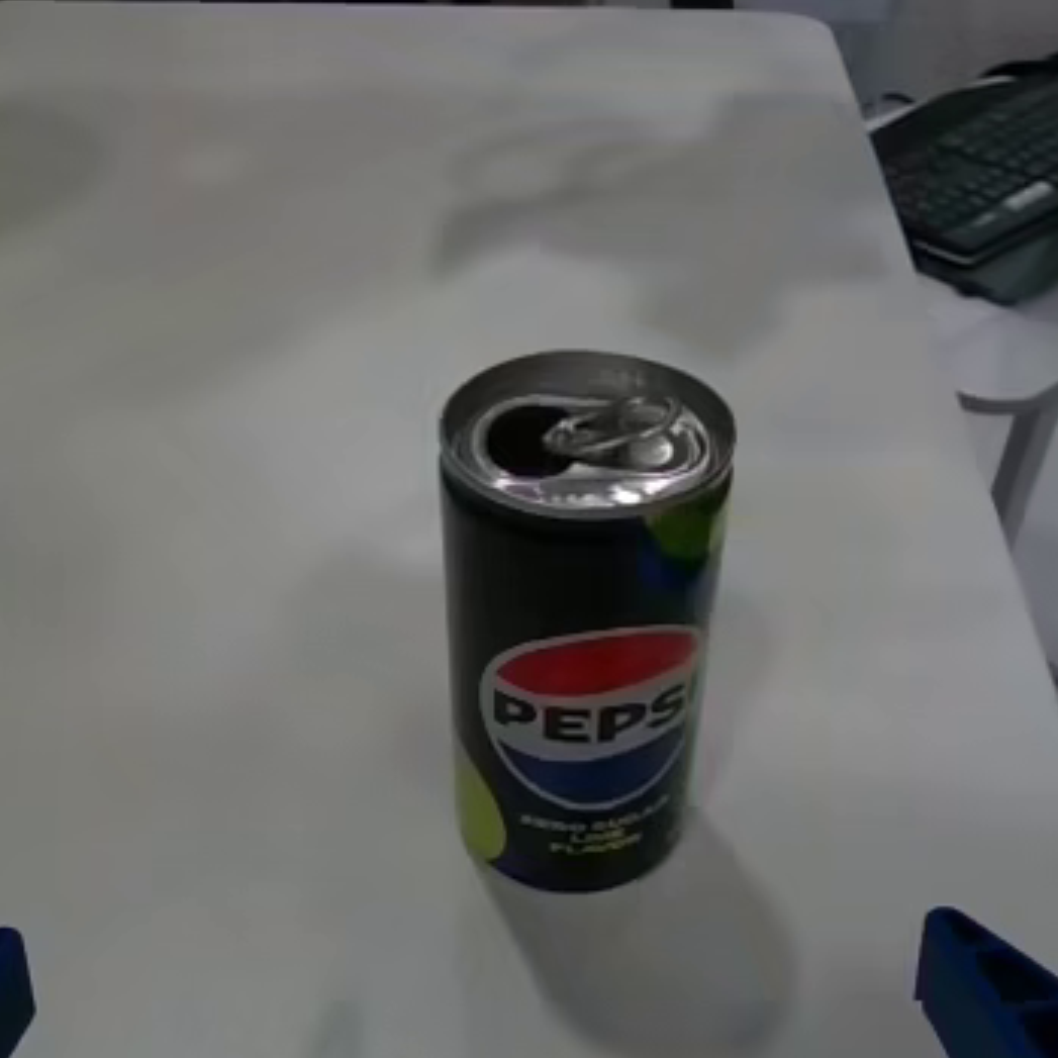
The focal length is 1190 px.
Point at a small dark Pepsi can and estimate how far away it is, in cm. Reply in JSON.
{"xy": [583, 616], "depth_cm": 20.4}
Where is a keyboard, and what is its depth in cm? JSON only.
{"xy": [1038, 165], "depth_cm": 93.3}
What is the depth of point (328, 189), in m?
0.567
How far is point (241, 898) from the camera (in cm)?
26.0
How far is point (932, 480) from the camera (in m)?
0.375
